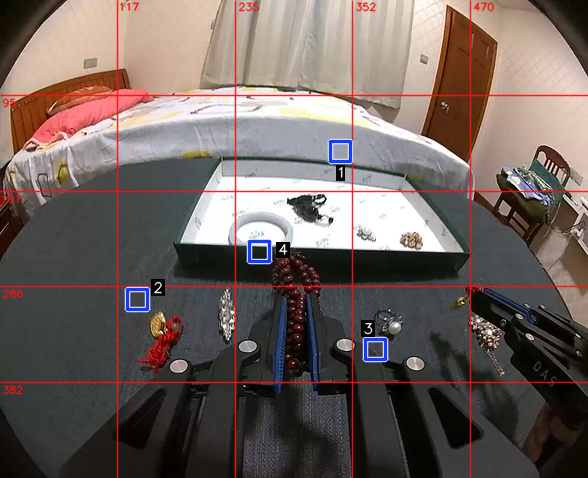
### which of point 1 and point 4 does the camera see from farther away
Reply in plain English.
Point 1 is further.

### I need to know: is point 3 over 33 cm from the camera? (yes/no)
no

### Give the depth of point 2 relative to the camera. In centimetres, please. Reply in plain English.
It's 16.7 cm away.

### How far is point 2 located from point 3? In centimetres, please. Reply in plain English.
About 21.5 cm.

